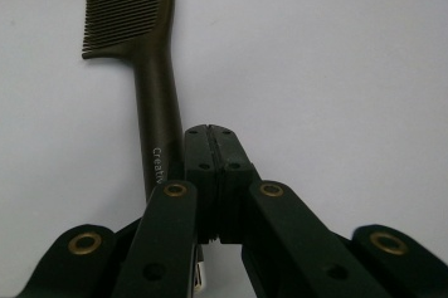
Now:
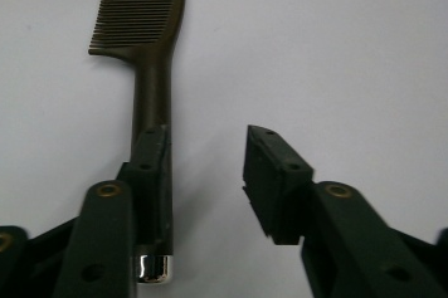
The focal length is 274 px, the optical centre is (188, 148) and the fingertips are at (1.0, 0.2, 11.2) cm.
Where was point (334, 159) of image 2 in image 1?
[341, 165]
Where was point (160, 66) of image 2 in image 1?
[159, 58]
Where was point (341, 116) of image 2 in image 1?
[350, 117]
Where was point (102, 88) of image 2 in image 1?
[101, 89]
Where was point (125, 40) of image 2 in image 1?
[117, 37]
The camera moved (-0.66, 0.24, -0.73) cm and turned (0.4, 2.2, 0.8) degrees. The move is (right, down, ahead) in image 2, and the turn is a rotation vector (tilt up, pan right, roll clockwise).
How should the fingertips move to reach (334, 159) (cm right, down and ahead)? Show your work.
Same point in image 1: (341, 165)
Lens distortion: small
Without the rotation = (341, 165) rotated by (-0.4, -2.2, -0.8) degrees = (328, 165)
Disparity in x = 328 - 334 = -6 px, too small to triangulate
Estimated depth ≈ 14.2 cm
Right of the camera = (x - centre x) × depth / focal length = (334 - 188) × 14.2 / 274 = 7.6 cm
Down from the camera = (y - centre y) × depth / focal length = (159 - 148) × 14.2 / 274 = 0.6 cm
Offset = (right, down, depth) - fingertips = (7.6, 0.6, 14.2) - (1.0, 0.2, 11.2) = (6.6, 0.4, 3.0) cm
Would closing now pinch that exact spot? no
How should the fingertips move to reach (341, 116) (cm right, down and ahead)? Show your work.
Same point in image 1: (350, 117)
Lens distortion: small
Without the rotation = (350, 117) rotated by (-0.4, -2.2, -0.8) degrees = (336, 117)
Disparity in x = 336 - 341 = -5 px, too small to triangulate
Estimated depth ≈ 15.1 cm
Right of the camera = (x - centre x) × depth / focal length = (341 - 188) × 15.1 / 274 = 8.4 cm
Down from the camera = (y - centre y) × depth / focal length = (116 - 148) × 15.1 / 274 = -1.8 cm
Offset = (right, down, depth) - fingertips = (8.4, -1.8, 15.1) - (1.0, 0.2, 11.2) = (7.4, -2.0, 3.9) cm
Would closing now pinch that exact spot? no
